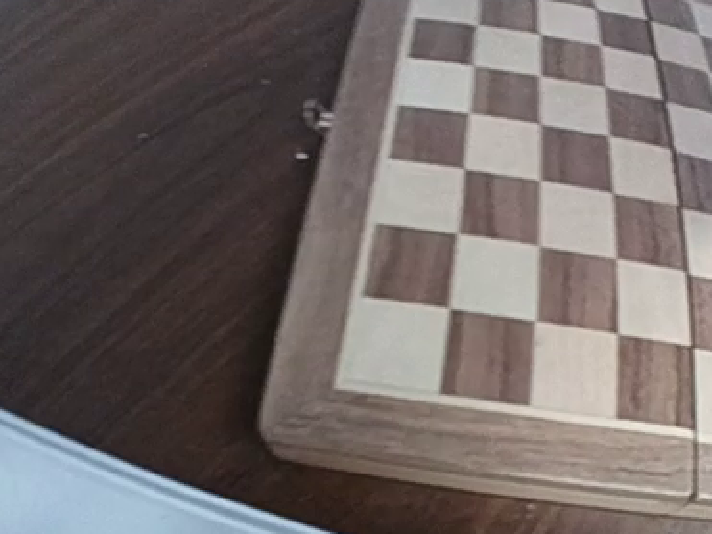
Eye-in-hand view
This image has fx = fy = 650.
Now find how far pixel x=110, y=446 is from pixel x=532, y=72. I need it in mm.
around 233 mm
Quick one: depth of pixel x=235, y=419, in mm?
around 222 mm
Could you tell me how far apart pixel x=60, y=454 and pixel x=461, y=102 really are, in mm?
around 203 mm
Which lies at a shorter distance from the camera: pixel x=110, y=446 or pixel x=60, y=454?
pixel x=60, y=454
